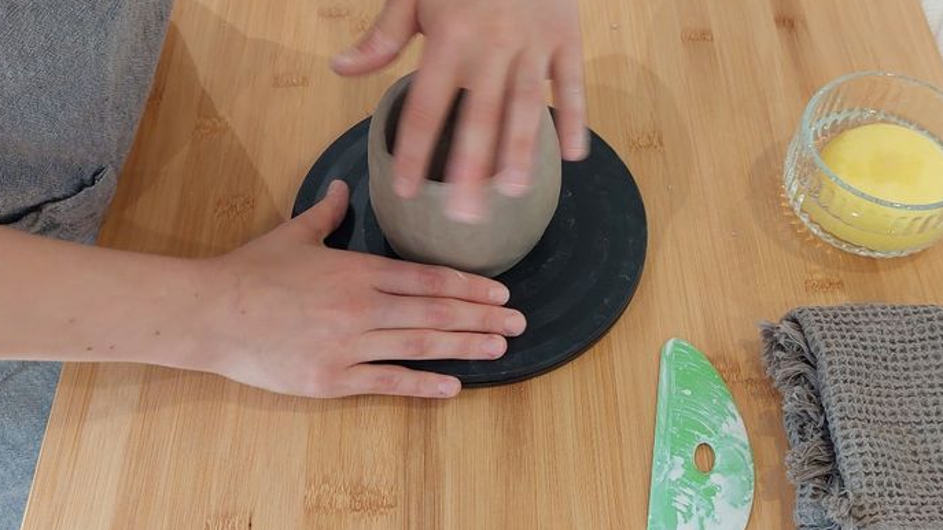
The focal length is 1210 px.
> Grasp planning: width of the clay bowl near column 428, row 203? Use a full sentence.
To fit around the clay bowl near column 428, row 203, the fingers should spread 0.095 m.
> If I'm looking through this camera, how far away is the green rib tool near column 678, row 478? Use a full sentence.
The range from the camera to the green rib tool near column 678, row 478 is 0.592 m.
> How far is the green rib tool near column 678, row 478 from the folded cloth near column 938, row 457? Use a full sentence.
In the real scene, the green rib tool near column 678, row 478 and the folded cloth near column 938, row 457 are separated by 0.125 m, point to point.
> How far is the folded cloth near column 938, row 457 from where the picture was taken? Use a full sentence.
Relative to the camera, the folded cloth near column 938, row 457 sits at a depth of 0.584 m.
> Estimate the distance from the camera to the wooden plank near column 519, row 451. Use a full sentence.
The camera sees the wooden plank near column 519, row 451 at a depth of 0.602 m.
